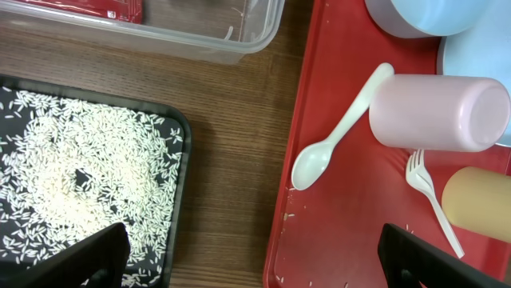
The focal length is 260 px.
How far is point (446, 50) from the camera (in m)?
0.27
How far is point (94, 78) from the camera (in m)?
0.23
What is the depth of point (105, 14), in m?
0.22
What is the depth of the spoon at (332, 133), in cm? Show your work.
Physical size ≈ 15.7 cm
Endpoints: (293, 186), (385, 63)
Size in pixels = √((385 - 293)² + (186 - 63)²) = 154 px
Depth = focal length × physical size / size in pixels = 260 × 15.7 / 154 = 26.5 cm
